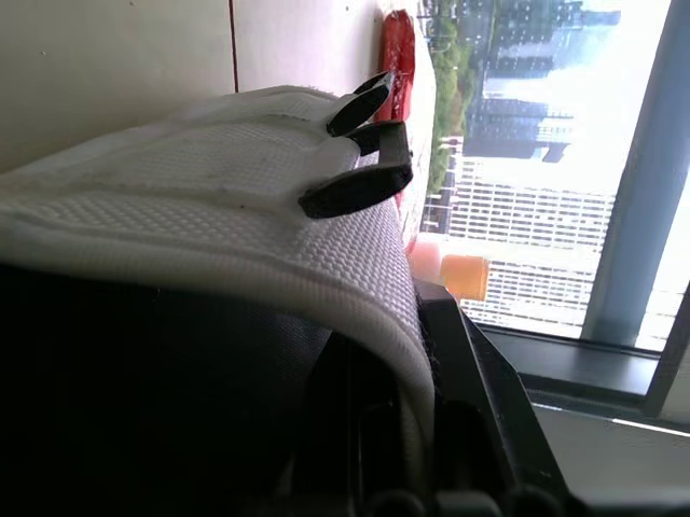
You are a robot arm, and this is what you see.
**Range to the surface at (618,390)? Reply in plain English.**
It's about 97.1 cm away.

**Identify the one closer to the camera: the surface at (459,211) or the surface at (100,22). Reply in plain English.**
I'd say the surface at (100,22).

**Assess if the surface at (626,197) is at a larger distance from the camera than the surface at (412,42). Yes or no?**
Yes.

